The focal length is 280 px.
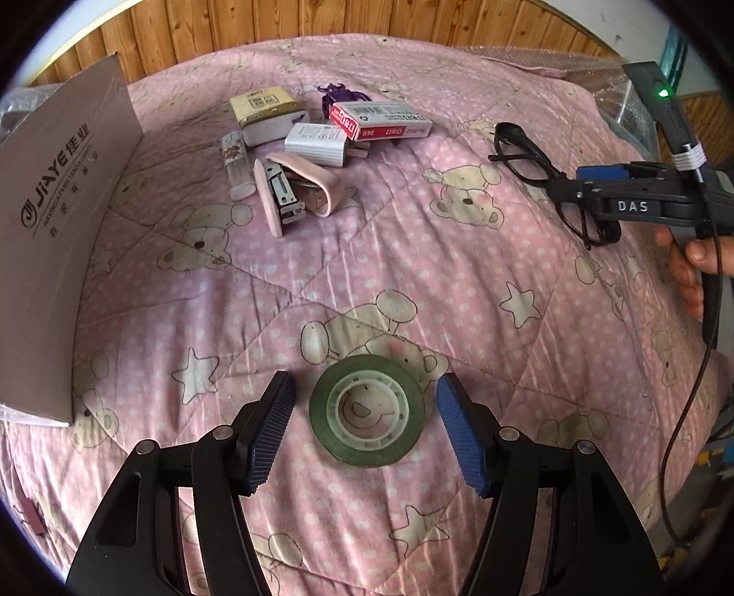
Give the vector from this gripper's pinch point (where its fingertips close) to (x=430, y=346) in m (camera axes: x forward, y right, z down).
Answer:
(0.001, 0.032, -0.015)

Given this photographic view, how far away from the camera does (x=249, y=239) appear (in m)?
0.150

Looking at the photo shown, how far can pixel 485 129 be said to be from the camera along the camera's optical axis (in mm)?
230

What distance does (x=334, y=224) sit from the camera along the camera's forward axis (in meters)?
0.158

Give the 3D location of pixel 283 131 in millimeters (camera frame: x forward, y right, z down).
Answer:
(188, -63, -136)

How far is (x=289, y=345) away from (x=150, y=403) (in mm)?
81

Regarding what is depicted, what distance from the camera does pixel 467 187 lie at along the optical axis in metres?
0.183

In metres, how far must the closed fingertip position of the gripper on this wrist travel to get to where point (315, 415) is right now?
0.030

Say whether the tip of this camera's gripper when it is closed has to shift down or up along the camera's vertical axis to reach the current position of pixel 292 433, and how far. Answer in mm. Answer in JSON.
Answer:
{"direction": "down", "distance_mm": 20}

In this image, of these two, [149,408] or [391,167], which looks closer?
[149,408]

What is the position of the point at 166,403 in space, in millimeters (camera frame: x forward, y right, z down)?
(106, -95, 48)

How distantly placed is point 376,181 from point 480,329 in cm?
11.6

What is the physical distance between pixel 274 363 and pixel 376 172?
141mm

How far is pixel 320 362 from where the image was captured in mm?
124

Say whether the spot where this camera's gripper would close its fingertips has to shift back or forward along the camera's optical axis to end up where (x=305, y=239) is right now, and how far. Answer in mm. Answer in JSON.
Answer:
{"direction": "forward", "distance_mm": 22}

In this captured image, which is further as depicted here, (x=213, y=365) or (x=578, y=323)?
(x=578, y=323)

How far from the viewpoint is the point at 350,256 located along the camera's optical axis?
150 millimetres

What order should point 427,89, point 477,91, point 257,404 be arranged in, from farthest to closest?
1. point 477,91
2. point 427,89
3. point 257,404

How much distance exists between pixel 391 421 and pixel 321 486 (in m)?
0.042

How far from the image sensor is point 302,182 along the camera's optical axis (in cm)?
15.0

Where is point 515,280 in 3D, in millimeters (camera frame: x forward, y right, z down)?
(153, 92, -14)

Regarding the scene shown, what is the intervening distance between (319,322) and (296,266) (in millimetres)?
34

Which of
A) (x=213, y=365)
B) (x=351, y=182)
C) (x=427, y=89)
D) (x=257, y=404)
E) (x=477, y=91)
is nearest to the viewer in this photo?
(x=257, y=404)

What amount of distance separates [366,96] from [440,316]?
0.219m

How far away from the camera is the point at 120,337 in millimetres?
117

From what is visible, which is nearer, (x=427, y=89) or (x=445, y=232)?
(x=445, y=232)

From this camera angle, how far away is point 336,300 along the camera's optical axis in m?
0.138
